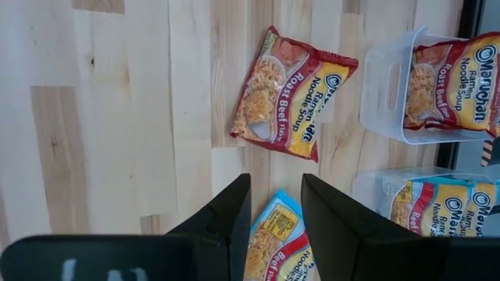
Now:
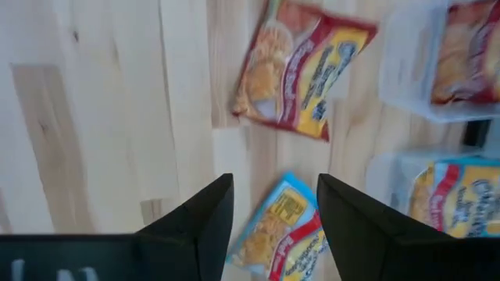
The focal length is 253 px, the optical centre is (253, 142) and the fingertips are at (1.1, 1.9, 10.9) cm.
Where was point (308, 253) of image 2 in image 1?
[298, 268]
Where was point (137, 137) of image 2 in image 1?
[141, 155]
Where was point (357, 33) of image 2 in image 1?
[341, 67]
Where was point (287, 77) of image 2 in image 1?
[281, 103]
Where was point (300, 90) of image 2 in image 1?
[292, 115]
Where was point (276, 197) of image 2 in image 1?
[268, 214]
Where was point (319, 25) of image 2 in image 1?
[309, 59]
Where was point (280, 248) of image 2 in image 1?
[272, 263]
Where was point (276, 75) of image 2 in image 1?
[271, 101]
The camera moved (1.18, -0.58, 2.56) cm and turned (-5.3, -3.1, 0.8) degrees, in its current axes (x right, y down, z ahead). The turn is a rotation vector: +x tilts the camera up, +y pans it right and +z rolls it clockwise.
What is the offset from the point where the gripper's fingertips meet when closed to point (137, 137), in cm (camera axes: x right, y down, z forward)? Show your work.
Match in image 1: (141, 155)
Lens distortion: small
Corrected for the turn = (141, 155) rotated by (5.3, 3.1, -0.8) degrees = (157, 133)
Shift in x = 157 − 137 = 20 px
Pixels from centre = 157 − 253 = -96 px
Depth = (focal length × move right − pixels from centre × move ahead) / shift = (253 × 1.18 − (-96) × 2.56) / 20 = (298.54 − (-245.76)) / 20 = 544.3 / 20 = 27.2 cm
Right of the camera = (x − centre x) × depth / focal length = (137 − 253) × 27.2 / 253 = -12.5 cm
Down from the camera = (y − centre y) × depth / focal length = (137 − 142) × 27.2 / 253 = -0.5 cm
From the fingertips = (right, down, depth) − fingertips = (-12.5, -0.5, 27.2) − (1.1, 1.9, 10.9) = (-13.6, -2.4, 16.3) cm
Would closing now pinch that exact spot? no
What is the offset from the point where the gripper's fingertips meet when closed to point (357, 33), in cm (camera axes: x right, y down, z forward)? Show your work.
Match in image 1: (341, 67)
Lens distortion: small
Corrected for the turn = (341, 67) rotated by (5.3, 3.1, -0.8) degrees = (359, 37)
Shift in y = 37 − 33 = 4 px, too small to triangulate
Estimated depth ≈ 24.9 cm
Right of the camera ≈ 10.3 cm
Down from the camera ≈ -10.9 cm
From the fingertips = (right, down, depth) − fingertips = (10.3, -10.9, 24.9) − (1.1, 1.9, 10.9) = (9.2, -12.8, 14.0) cm
Would closing now pinch that exact spot? no
